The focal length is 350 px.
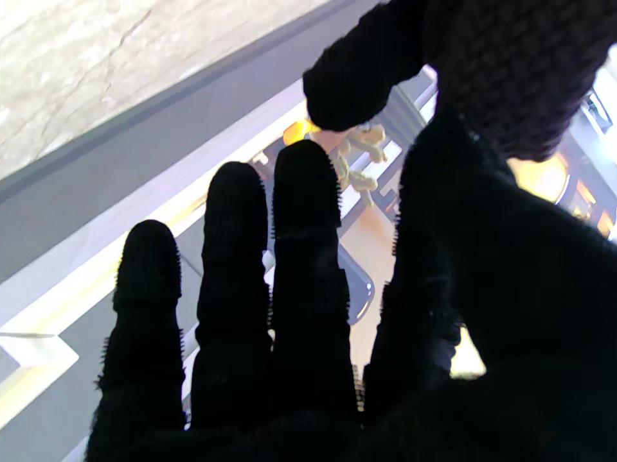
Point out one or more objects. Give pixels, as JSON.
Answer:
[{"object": "belt", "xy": [512, 64]}]

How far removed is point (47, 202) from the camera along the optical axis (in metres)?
0.351

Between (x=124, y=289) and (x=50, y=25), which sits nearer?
(x=124, y=289)

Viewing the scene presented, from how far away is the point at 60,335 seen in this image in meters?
0.321

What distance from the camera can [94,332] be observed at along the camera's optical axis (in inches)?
13.13

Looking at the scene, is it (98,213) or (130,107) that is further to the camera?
(130,107)

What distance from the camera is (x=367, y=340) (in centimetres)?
47.6

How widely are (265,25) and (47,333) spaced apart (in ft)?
1.575

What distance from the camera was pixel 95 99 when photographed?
0.336m

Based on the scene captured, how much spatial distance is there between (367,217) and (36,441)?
1.494ft

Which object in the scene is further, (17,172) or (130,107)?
(130,107)

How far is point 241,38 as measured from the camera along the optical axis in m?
0.489

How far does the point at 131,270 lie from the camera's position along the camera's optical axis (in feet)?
0.351

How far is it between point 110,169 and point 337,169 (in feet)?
1.007

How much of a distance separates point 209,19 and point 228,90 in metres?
0.134

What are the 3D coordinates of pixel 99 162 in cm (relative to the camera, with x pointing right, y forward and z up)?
(-23.8, 38.6, 7.8)

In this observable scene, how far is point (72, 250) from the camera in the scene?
1.138 ft

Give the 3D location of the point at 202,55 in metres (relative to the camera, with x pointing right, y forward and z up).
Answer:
(-0.134, 0.435, 0.222)
